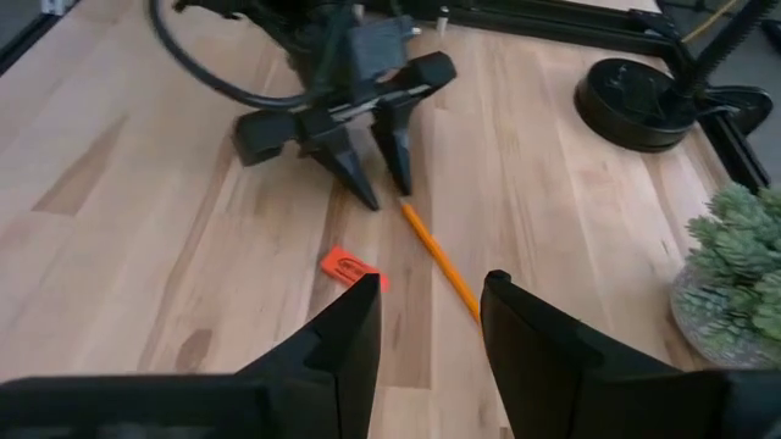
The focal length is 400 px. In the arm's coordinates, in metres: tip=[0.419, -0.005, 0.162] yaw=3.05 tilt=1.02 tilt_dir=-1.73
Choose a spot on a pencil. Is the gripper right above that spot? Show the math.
Pencil: pixel (441, 264)
Spot straight below the gripper: (387, 418)
Offset right in the image ≈ 0.038 m
Offset up in the image ≈ 0.108 m
Image right, in the arm's axes = (cos(yaw), sin(yaw)) = (cos(3.05), sin(3.05)) = (-0.996, 0.091)
Image up, in the arm's axes = (-sin(yaw), cos(yaw)) = (-0.091, -0.996)
Move = offset right × image right + offset up × image up = 0.038 × (-0.996, 0.091) + 0.108 × (-0.091, -0.996) = (-0.048, -0.104) m
Target = tip + move = (0.419, -0.005) + (-0.048, -0.104) = (0.371, -0.109) m
Distance to move = √((-0.048)² + (-0.104)²) = 0.115 m
Lined up (within 0.02 m)? 0.115 ≥ 0.02, so no
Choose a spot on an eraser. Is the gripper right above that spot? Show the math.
Eraser: pixel (352, 267)
Spot straight below the gripper: (387, 418)
Offset right in the image ≈ -0.029 m
Offset up in the image ≈ 0.097 m
Image right, in the arm's axes = (cos(yaw), sin(yaw)) = (cos(3.05), sin(3.05)) = (-0.996, 0.091)
Image up, in the arm's axes = (-sin(yaw), cos(yaw)) = (-0.091, -0.996)
Move = offset right × image right + offset up × image up = -0.029 × (-0.996, 0.091) + 0.097 × (-0.091, -0.996) = (0.020, -0.099) m
Target = tip + move = (0.419, -0.005) + (0.020, -0.099) = (0.439, -0.104) m
Distance to move = √(0.020² + (-0.099)²) = 0.101 m
Lined up (within 0.02 m)? 0.101 ≥ 0.02, so no
